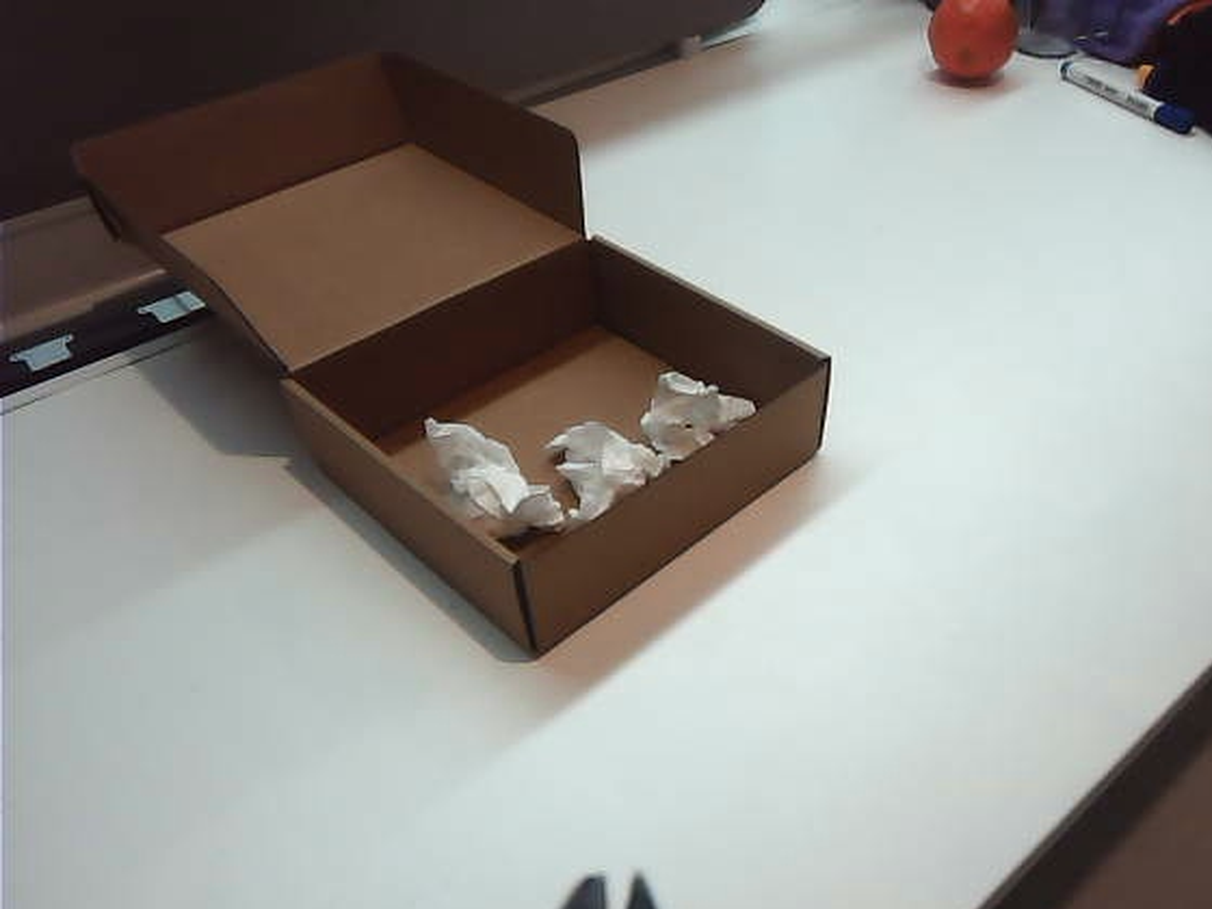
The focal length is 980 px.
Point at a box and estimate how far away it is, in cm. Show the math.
Location: (373, 215)
Endpoints: (312, 449), (577, 149)
Apparent span = √((577 - 312)² + (449 - 149)²) = 400 px
Physical span ≈ 22.8 cm
Distance from the camera = focal length · physical span / apparent span = 980 · 22.8 / 400 = 55.9 cm
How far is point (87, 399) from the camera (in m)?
0.571
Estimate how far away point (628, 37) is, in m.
0.883
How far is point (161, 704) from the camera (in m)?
0.424
